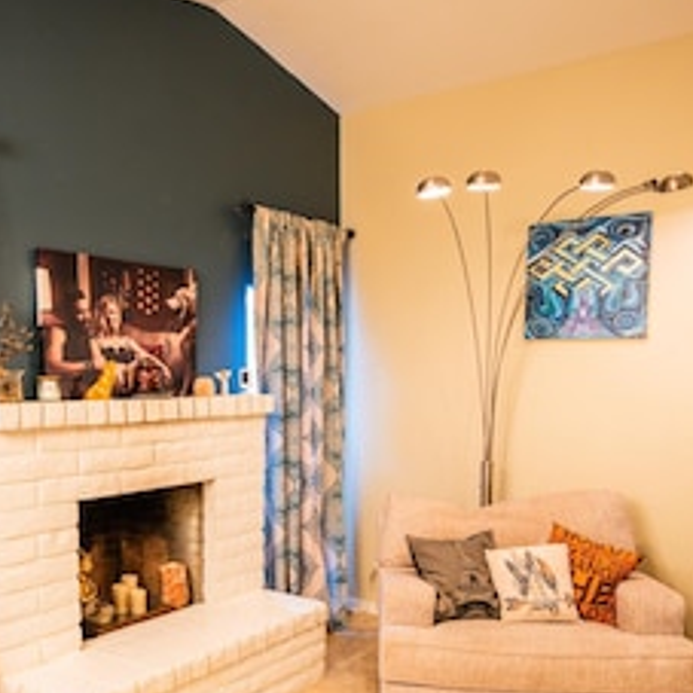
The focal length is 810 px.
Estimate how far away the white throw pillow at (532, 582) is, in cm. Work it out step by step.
Endpoints: (491, 580), (572, 580)
Actual size ≈ 31.8 cm
Size in pixels = 572 - 491 = 81 px
Distance = focal length × actual size / size in pixels = 810 × 31.8 / 81 = 318.0 cm
